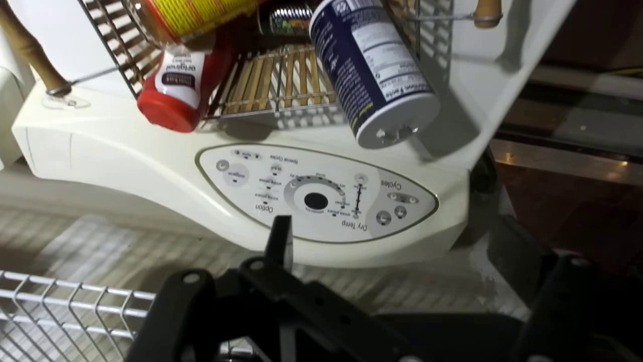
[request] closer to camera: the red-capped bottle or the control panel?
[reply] The red-capped bottle
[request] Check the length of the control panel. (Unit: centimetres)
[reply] 32.3 cm
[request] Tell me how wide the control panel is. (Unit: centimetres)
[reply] 13.2 cm
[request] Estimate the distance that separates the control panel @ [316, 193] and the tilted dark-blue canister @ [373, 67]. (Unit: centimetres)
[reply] 24.7 cm
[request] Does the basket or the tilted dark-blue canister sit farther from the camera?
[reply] The basket
